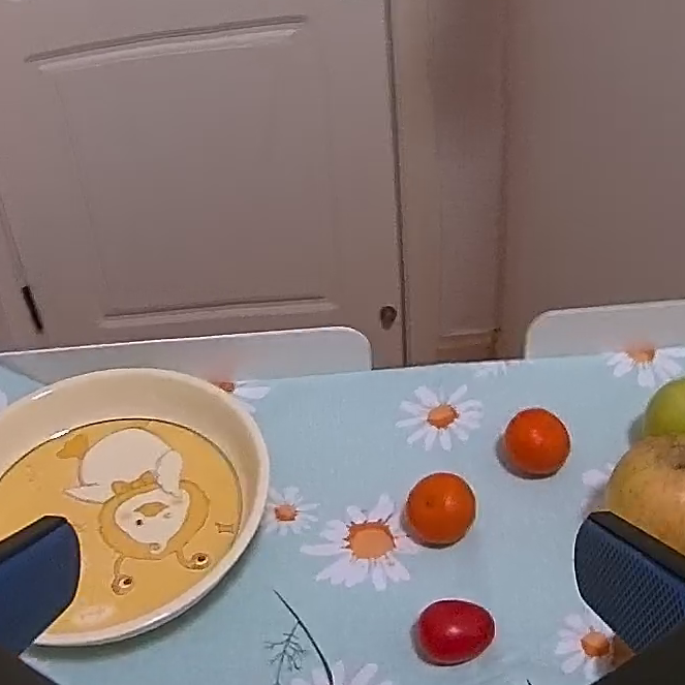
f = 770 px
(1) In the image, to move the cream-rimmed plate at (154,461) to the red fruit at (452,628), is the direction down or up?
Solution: Down
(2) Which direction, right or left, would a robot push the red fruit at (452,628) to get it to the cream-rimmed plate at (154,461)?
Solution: Left
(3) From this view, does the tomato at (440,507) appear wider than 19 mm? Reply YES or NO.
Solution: YES
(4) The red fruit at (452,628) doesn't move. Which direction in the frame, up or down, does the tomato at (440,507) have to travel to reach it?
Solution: Down
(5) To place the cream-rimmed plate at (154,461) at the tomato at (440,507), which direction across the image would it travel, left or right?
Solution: Right
